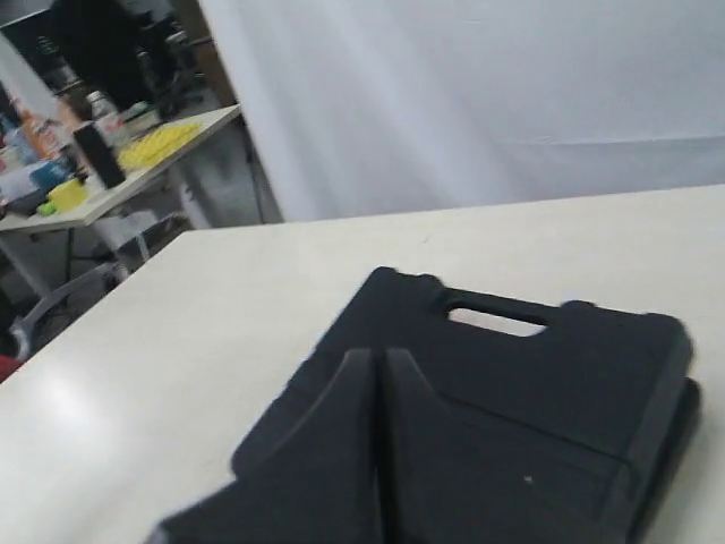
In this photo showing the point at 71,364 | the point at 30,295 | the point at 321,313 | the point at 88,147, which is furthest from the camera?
the point at 30,295

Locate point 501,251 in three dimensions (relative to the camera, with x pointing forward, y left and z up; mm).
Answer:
(631, -158, -1)

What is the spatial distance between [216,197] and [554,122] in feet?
5.743

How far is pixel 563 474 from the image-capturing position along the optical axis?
12.04 inches

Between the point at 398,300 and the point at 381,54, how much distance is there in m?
0.577

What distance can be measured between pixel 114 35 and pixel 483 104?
2206 millimetres

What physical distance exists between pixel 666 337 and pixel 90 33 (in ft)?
9.008

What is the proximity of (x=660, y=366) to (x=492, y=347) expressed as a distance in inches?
4.12

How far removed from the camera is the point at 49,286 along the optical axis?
8.755 feet

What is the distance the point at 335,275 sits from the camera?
28.50 inches

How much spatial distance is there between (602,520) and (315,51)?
84.4cm

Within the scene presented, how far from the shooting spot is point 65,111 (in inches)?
79.52

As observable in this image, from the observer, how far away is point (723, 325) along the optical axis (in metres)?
0.435

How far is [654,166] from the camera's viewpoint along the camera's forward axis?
0.874 meters

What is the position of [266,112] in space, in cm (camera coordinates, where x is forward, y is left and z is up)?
(104.5, 17.7, 25.6)

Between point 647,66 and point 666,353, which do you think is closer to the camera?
point 666,353

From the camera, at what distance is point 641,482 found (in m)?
0.303

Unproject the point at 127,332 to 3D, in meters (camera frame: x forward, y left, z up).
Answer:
(0.814, 0.339, -0.120)

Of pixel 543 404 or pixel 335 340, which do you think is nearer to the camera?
pixel 543 404

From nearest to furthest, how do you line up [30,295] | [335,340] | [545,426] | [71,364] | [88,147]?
1. [545,426]
2. [335,340]
3. [71,364]
4. [88,147]
5. [30,295]

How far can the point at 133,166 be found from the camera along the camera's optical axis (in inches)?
74.42

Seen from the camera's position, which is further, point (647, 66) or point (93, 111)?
point (93, 111)

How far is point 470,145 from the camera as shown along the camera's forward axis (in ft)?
3.151
